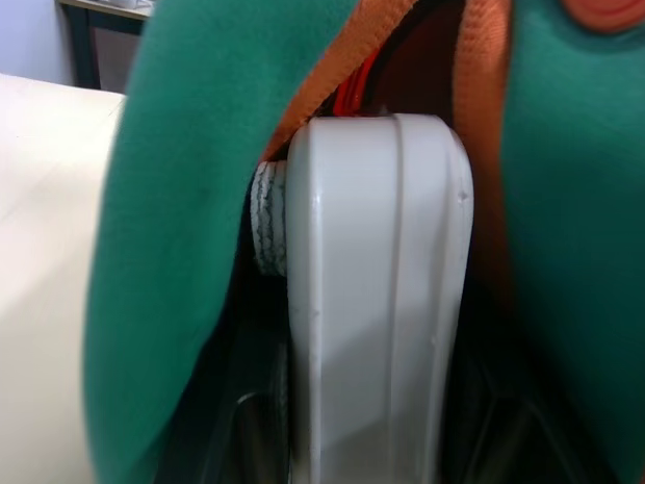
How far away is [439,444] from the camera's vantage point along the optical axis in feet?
0.218

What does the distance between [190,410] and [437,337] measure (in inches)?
1.44

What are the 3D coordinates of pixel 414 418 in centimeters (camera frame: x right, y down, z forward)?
(1.5, 2.8, 6.5)

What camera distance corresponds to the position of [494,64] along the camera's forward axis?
6.5cm

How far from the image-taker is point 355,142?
0.198 feet

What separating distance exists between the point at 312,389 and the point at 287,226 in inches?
1.00

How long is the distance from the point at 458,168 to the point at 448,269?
0.015 meters

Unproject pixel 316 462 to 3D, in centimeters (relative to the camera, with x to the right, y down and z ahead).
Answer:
(-0.1, 3.6, 6.6)

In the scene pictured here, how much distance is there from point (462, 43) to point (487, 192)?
0.025 m

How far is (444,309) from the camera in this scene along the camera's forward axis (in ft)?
0.200

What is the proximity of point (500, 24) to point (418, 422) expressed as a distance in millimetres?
64

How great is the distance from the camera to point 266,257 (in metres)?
0.069

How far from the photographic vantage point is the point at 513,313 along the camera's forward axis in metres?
0.068

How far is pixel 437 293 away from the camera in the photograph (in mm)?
60

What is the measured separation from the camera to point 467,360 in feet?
0.196

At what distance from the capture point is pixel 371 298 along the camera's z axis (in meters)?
0.060

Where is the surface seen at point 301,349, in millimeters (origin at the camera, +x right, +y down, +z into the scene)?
(-3, 16, 62)

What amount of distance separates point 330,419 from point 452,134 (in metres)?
0.048
